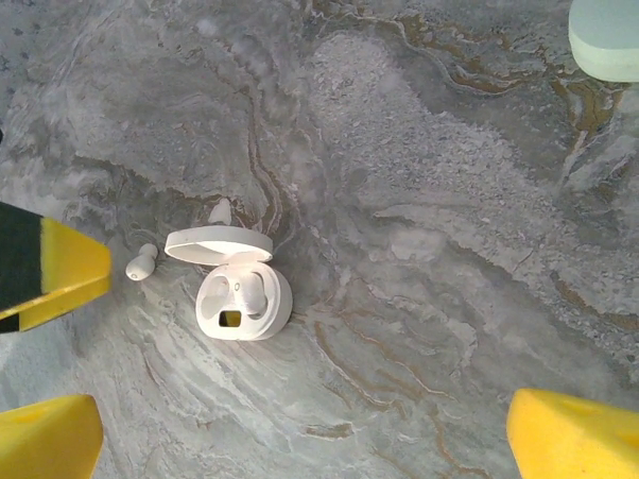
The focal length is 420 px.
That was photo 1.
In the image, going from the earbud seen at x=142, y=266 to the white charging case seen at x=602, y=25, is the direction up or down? Up.
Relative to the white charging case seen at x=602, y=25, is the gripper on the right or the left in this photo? Left.
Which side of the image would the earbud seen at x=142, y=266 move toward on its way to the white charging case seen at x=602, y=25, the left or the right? Right.
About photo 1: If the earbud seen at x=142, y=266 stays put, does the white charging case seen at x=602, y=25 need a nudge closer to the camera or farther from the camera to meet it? Farther.
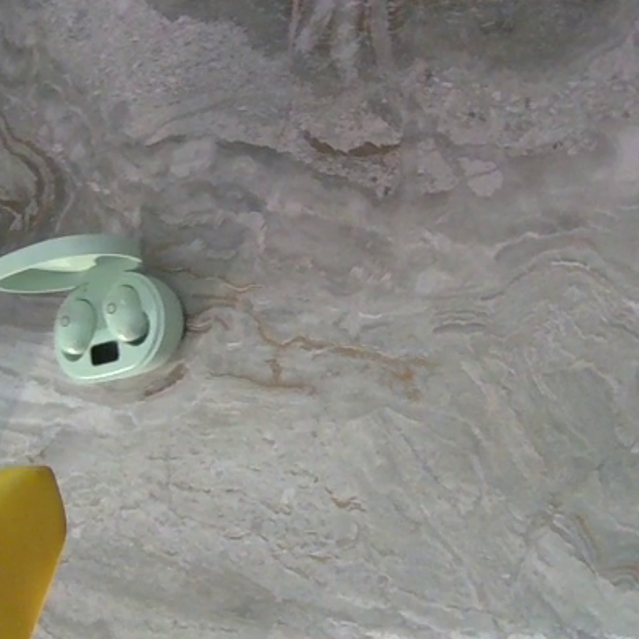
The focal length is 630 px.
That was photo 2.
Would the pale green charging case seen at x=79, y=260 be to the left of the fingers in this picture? Yes.
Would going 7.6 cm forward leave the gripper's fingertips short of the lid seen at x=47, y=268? Yes.
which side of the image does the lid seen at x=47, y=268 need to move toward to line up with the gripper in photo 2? Right.
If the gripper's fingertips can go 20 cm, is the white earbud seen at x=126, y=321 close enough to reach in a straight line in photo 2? Yes.
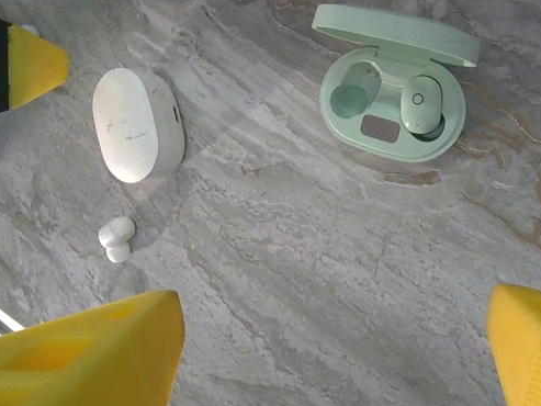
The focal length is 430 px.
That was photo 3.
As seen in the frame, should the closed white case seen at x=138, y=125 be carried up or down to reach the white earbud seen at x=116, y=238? Down.
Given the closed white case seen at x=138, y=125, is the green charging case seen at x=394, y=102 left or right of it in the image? Right.
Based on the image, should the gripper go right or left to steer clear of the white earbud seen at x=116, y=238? Right.
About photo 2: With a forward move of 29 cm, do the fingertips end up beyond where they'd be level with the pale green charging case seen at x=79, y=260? Yes.
